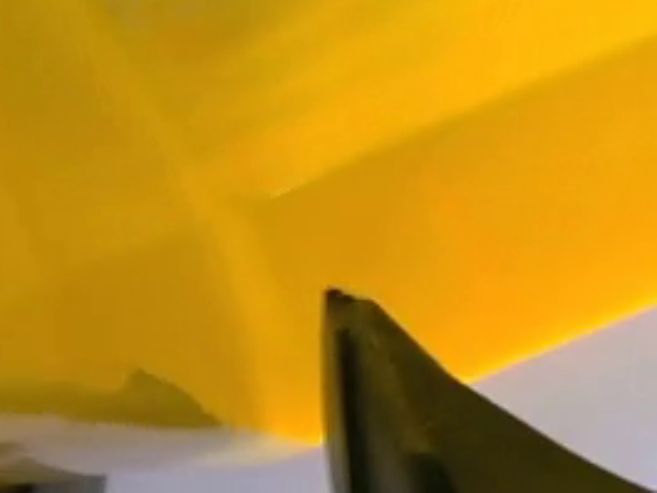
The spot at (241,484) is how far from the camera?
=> 245 millimeters
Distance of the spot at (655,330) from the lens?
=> 243 millimeters
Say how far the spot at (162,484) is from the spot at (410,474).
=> 166 millimeters
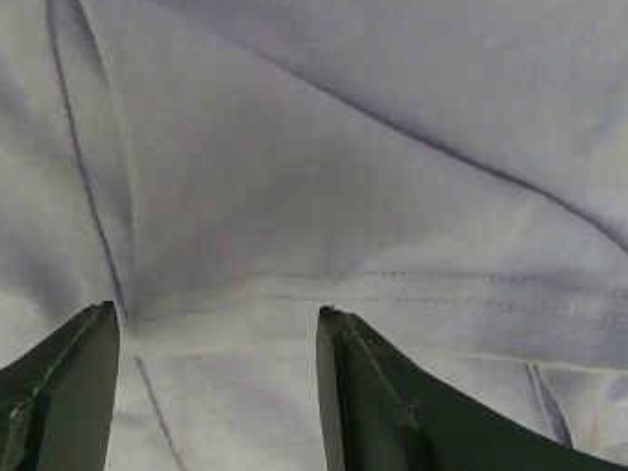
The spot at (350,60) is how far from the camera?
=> 152 millimeters
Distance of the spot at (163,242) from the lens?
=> 159 millimeters
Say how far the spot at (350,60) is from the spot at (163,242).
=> 56 millimeters
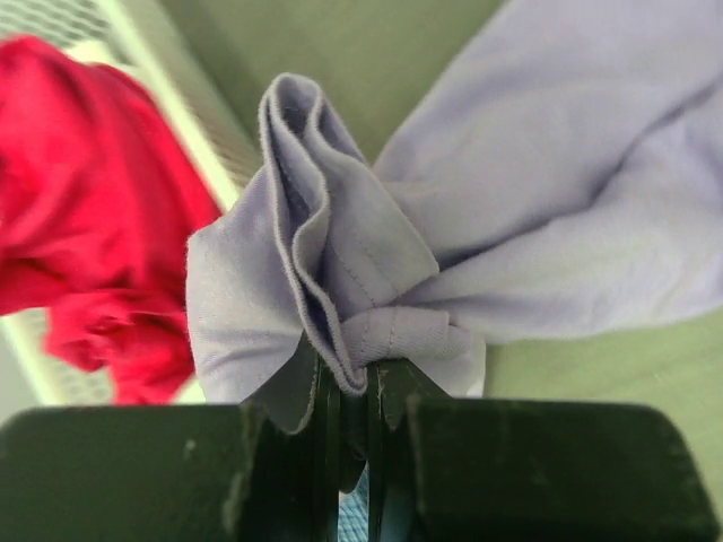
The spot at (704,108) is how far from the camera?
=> 187 millimeters
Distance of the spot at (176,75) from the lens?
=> 253 millimeters
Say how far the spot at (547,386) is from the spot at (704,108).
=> 156 millimeters
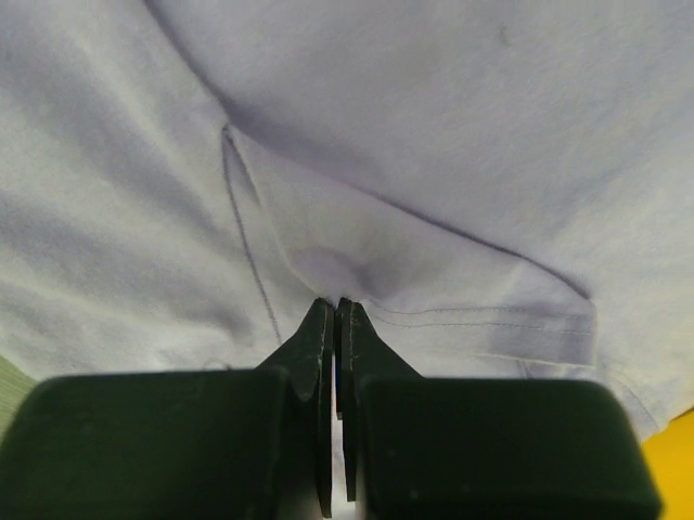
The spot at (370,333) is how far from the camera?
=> 109 millimeters
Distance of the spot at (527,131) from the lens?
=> 143 millimeters
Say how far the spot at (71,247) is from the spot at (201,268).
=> 38 millimeters
